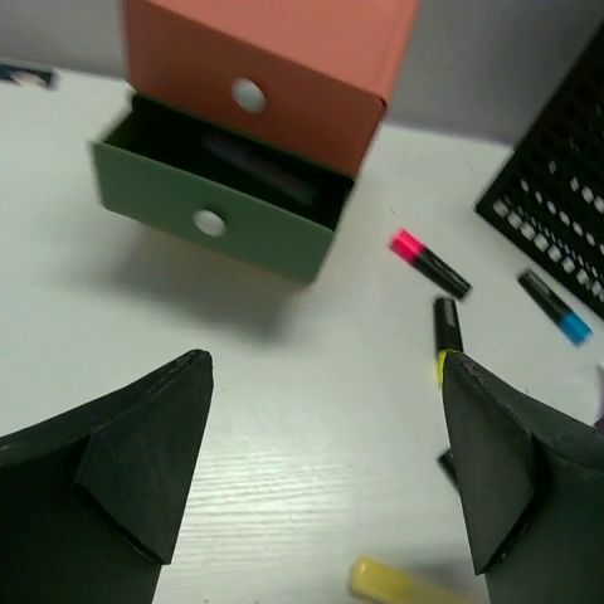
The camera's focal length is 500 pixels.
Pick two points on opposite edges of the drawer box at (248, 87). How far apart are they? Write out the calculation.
True size ≈ 19.2 cm
Endpoints: (135, 87), (393, 87)
Size in pixels = 393 − 135 = 258 px
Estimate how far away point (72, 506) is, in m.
0.076
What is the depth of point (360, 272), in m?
0.536
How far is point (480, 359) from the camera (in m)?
0.517
